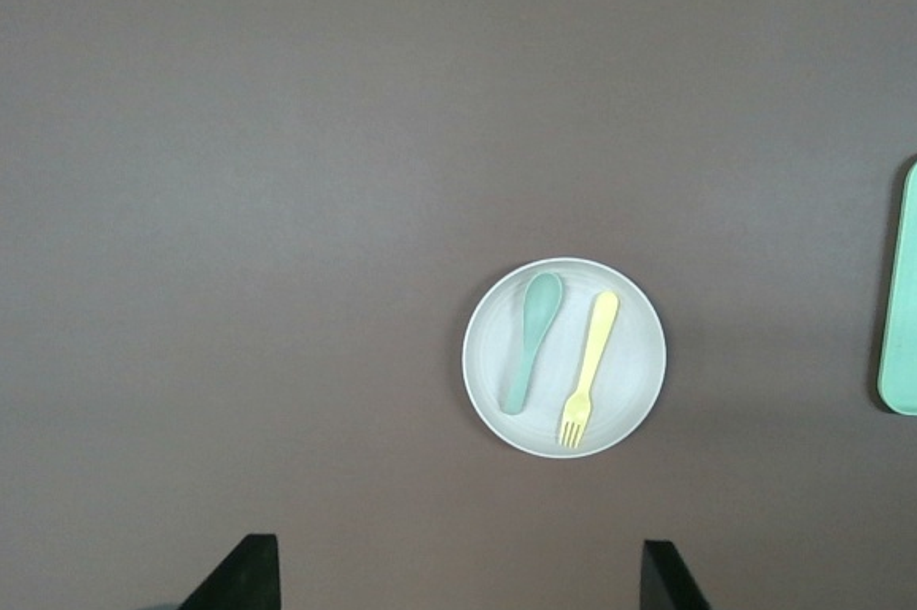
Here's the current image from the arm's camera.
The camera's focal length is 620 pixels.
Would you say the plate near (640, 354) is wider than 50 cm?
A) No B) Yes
A) No

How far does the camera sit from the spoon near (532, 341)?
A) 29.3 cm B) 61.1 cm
B) 61.1 cm

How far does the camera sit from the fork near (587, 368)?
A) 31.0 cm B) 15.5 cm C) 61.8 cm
C) 61.8 cm

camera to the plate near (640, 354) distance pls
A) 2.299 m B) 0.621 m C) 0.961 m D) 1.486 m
B) 0.621 m

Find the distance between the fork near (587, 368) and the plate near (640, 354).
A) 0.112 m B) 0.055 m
B) 0.055 m

